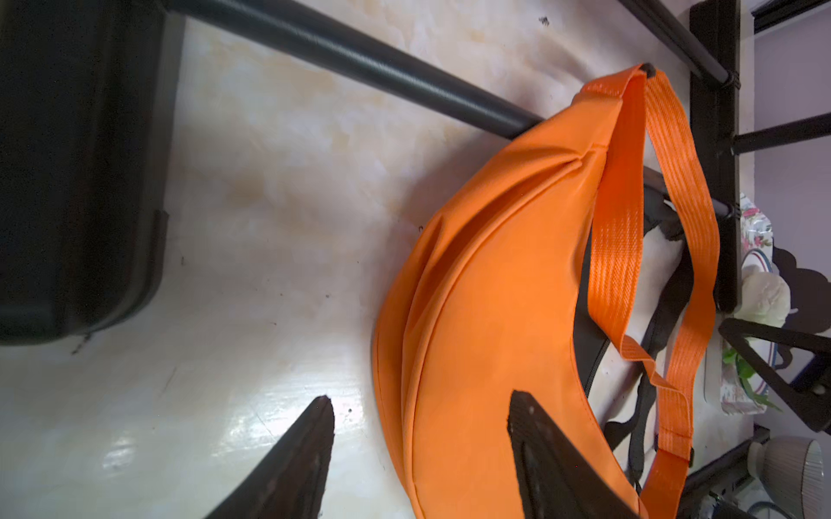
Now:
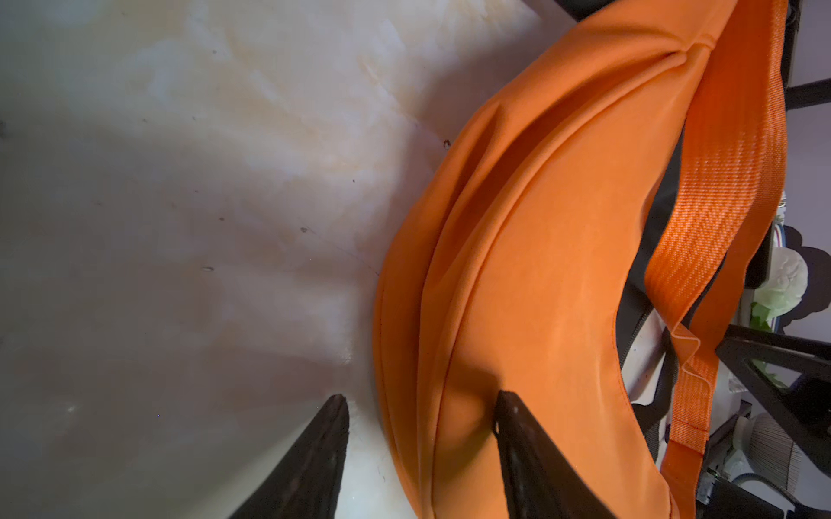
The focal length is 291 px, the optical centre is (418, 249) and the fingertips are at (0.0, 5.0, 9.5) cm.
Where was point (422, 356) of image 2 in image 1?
[403, 378]
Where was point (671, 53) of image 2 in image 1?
[568, 162]
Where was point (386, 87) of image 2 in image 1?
[377, 200]
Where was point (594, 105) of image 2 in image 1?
[508, 209]
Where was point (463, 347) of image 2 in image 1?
[427, 369]
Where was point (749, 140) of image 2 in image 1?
[634, 214]
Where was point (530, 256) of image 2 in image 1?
[472, 307]
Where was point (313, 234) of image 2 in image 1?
[333, 298]
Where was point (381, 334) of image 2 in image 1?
[377, 361]
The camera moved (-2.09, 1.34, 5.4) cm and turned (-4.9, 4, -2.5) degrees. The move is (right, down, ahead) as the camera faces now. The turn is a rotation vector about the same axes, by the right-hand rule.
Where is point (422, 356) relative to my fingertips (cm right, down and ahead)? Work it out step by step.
Match in image 1: (403, 378)
Lens distortion: small
Corrected for the turn = (403, 378) rotated by (4.9, -4, 2.5) degrees = (378, 349)
Parallax in x = 378 − 422 = -44 px
Pixels from centre = 378 − 418 = -40 px
Depth = (focal length × move right − pixels from centre × move ahead) ÷ parallax = (291 × (-2.09) − (-40) × 5.4) ÷ (-44) = (-608.19 − (-216)) ÷ (-44) = -392.19 ÷ (-44) = 8.9 cm
Right of the camera ≈ 0.1 cm
Down from the camera ≈ 3.1 cm
From the fingertips = (right, down, depth) − fingertips = (0.1, 3.1, 8.9) − (0.0, 5.0, 9.5) = (0.1, -1.9, -0.6) cm
If I closed now, would that point be between the fingertips? no
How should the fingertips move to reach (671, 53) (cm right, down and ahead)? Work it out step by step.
Match in image 1: (568, 162)
Lens distortion: small
Corrected for the turn = (568, 162) rotated by (4.9, -4, 2.5) degrees = (551, 144)
Parallax in x = 551 − 671 = -120 px
Pixels from centre = 551 − 418 = 133 px
Depth = (focal length × move right − pixels from centre × move ahead) ÷ parallax = (291 × (-2.09) − 133 × 5.4) ÷ (-120) = (-608.19 − 718.2) ÷ (-120) = -1326.39 ÷ (-120) = 11.1 cm
Right of the camera ≈ 9.7 cm
Down from the camera ≈ -7.0 cm
From the fingertips = (right, down, depth) − fingertips = (9.7, -7.0, 11.1) − (0.0, 5.0, 9.5) = (9.7, -12.0, 1.6) cm
If I closed now, would that point be between the fingertips? no
